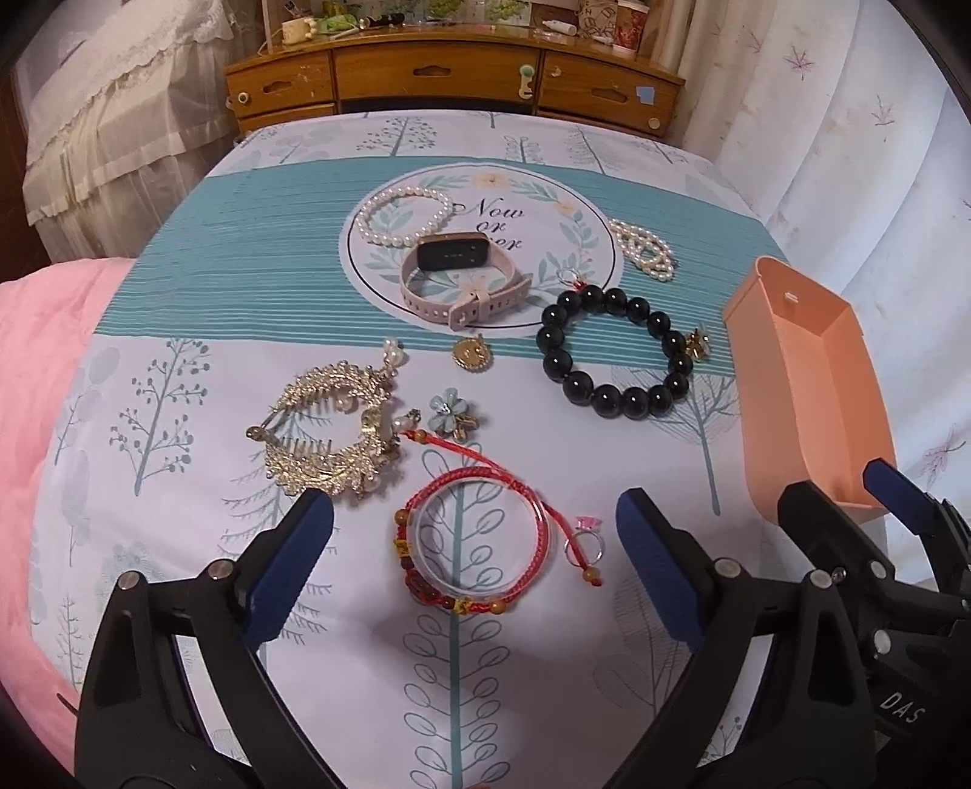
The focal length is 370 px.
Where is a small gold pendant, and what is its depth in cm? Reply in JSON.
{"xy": [470, 352], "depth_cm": 18.9}
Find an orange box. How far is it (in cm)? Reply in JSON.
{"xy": [783, 374], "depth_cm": 14.7}
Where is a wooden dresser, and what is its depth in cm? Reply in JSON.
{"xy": [487, 67], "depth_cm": 62.7}
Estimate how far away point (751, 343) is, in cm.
18.5
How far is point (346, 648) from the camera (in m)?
0.118
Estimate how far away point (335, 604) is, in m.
0.128
